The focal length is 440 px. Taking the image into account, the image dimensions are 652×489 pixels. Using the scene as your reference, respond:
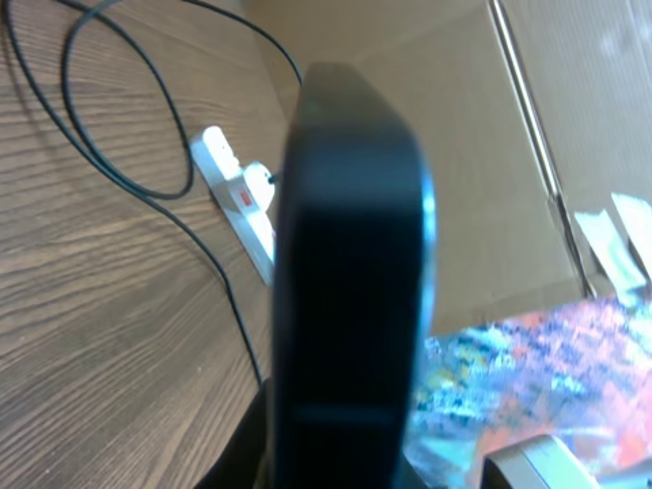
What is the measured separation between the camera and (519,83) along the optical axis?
85.2cm

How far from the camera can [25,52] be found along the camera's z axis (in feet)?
0.990

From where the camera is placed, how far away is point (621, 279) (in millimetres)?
904

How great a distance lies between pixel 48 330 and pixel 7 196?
8.5 centimetres

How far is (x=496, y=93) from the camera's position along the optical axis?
0.860 meters

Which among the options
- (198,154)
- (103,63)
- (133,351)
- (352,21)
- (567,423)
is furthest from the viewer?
(567,423)

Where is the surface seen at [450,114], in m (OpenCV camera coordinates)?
(0.241, -0.254, 0.879)

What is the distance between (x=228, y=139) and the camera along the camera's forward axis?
0.601 m

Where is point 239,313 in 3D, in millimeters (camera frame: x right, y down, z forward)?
(-93, 74, 471)

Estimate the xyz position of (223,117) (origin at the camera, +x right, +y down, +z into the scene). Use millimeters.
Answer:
(-144, -178, 611)

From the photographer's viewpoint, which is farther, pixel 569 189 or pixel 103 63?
pixel 569 189

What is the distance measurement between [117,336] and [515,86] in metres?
0.832

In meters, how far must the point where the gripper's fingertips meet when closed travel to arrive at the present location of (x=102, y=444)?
0.228

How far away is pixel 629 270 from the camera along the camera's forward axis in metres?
0.899

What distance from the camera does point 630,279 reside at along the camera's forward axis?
2.958ft

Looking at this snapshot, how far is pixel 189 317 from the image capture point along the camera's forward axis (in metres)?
0.386

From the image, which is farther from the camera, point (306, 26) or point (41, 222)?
point (306, 26)

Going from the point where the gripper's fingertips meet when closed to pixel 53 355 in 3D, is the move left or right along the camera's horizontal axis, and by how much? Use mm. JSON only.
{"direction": "left", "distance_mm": 153}

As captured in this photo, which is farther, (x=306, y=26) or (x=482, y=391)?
(x=482, y=391)

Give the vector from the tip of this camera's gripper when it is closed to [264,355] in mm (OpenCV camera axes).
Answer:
(-63, 92, 402)

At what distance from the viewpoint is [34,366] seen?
235 mm

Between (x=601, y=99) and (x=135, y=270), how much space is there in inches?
34.38

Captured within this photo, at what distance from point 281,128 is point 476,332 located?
599 mm

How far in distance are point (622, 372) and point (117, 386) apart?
3.379 feet

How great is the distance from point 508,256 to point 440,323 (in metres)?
0.201

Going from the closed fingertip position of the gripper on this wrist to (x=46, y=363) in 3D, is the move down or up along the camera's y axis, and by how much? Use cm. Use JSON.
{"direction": "down", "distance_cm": 3.5}

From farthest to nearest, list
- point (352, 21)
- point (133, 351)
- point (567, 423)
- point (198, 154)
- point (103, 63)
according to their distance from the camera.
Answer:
point (567, 423)
point (352, 21)
point (198, 154)
point (103, 63)
point (133, 351)
